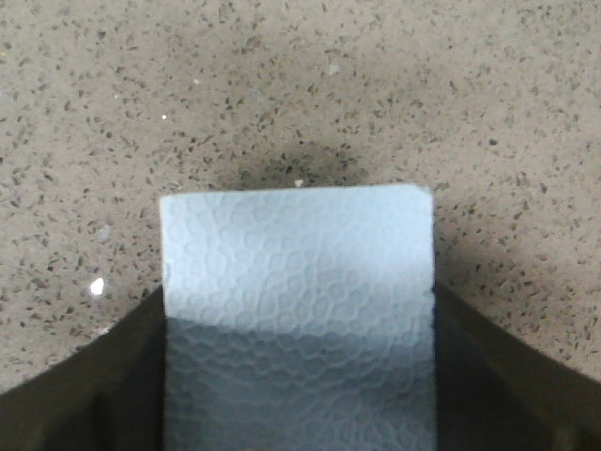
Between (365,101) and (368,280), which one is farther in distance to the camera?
(365,101)

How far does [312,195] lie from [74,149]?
99mm

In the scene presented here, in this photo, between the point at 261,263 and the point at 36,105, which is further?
the point at 36,105

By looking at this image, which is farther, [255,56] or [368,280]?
[255,56]

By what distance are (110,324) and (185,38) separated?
100 mm

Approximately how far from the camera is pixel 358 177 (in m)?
0.16

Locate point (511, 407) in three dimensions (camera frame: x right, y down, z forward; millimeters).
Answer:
(32, 31, 72)

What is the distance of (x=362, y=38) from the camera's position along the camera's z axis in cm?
16.7

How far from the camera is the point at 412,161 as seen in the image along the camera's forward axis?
0.17m

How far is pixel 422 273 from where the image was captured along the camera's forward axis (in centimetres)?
9.9

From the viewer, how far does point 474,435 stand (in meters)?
0.08

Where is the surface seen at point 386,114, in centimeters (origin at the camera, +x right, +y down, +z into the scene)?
(3.1, -3.2, 16.5)

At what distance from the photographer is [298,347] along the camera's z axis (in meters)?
0.10

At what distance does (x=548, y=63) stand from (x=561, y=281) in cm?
8.0

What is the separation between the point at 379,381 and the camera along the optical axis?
0.316ft

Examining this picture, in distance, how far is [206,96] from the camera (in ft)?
0.53

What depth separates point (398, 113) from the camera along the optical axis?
0.544 ft

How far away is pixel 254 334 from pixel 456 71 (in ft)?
0.41

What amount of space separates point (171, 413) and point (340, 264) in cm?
4.6

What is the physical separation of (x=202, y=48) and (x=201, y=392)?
0.12 metres

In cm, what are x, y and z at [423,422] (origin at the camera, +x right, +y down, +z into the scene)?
(2.6, 4.5, 9.7)
